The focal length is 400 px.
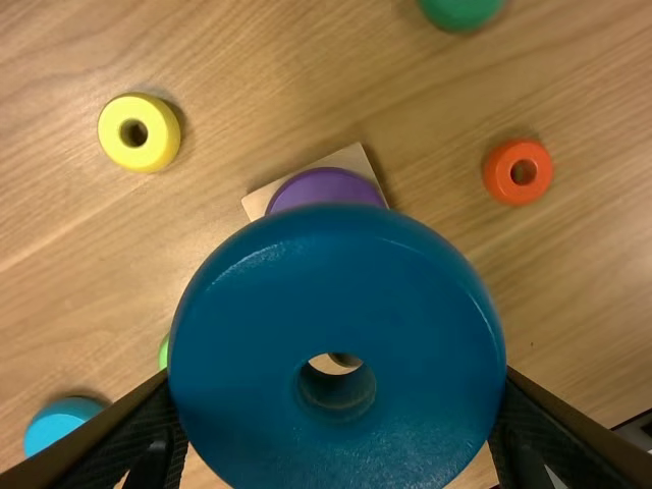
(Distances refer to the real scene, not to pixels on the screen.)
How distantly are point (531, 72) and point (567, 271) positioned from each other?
0.143 metres

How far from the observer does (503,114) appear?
10.49 inches

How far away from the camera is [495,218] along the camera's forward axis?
28.1 cm

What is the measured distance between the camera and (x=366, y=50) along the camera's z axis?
0.835 feet

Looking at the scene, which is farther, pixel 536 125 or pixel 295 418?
pixel 536 125

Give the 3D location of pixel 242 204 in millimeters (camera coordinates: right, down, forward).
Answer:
(-55, -24, 254)

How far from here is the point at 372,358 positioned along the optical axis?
0.072 m

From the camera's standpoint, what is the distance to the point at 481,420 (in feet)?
0.248

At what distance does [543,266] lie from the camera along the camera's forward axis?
28.9 cm

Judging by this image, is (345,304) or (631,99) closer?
(345,304)

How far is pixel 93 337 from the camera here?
0.287 meters

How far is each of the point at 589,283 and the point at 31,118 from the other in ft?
1.323

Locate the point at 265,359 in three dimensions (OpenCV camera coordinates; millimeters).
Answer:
(-12, 21, 72)

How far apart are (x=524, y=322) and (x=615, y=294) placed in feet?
0.236

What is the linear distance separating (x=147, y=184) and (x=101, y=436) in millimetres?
233

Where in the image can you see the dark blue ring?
(336, 260)

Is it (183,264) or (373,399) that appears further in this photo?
(183,264)

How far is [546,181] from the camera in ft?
0.840
